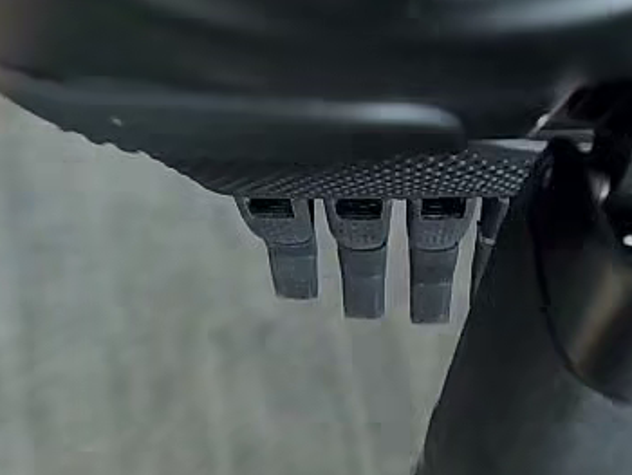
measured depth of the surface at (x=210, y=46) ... 5.2 centimetres.
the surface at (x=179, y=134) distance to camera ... 6.5 centimetres.
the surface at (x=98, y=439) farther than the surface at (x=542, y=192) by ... 51.3 centimetres.
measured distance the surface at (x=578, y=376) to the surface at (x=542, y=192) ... 2.1 centimetres.
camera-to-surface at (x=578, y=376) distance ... 5.2 centimetres.
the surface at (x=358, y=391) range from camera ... 62.2 centimetres.
